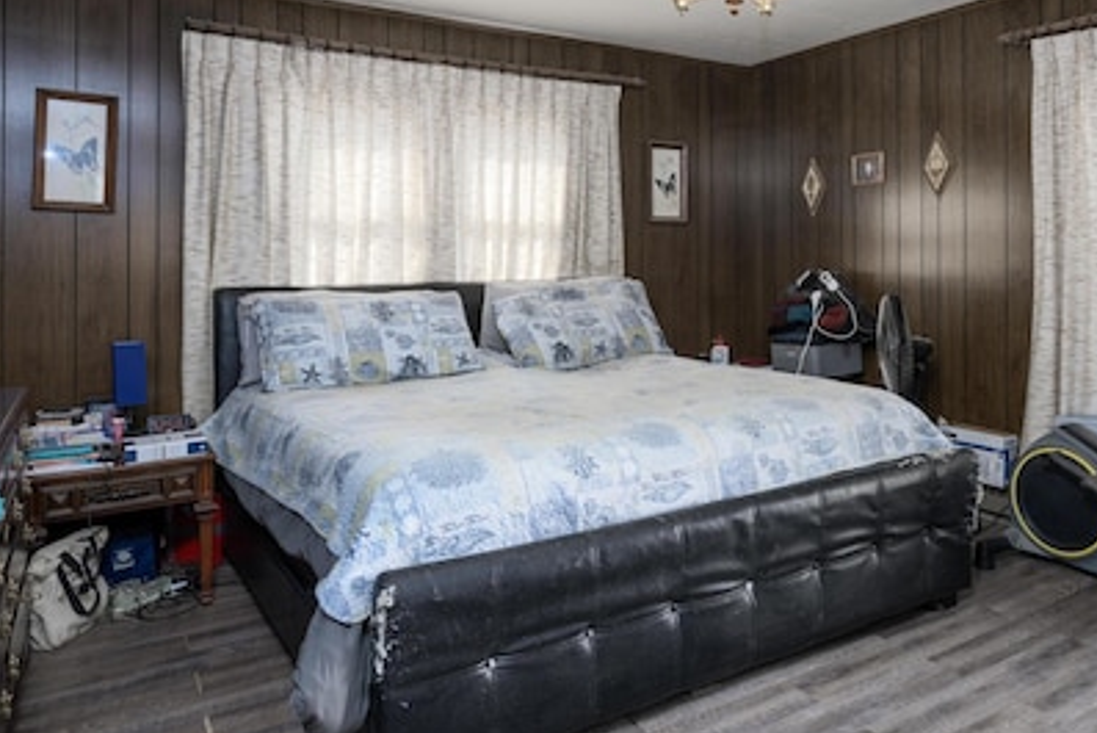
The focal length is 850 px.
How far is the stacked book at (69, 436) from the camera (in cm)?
312.1
